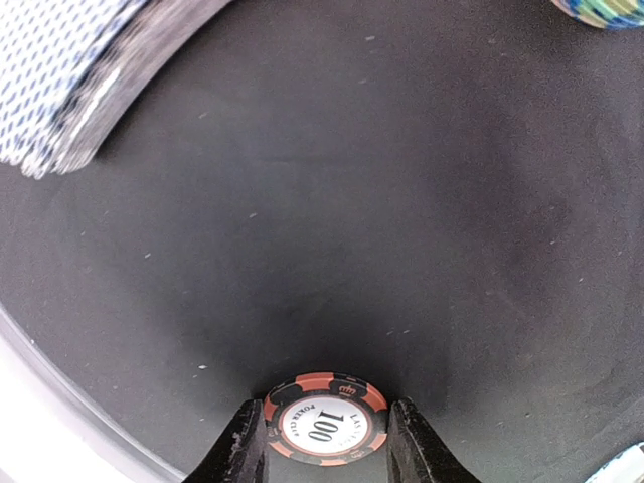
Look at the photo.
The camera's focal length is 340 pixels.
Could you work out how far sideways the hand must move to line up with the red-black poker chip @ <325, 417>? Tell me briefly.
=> It's 1 millimeter left.
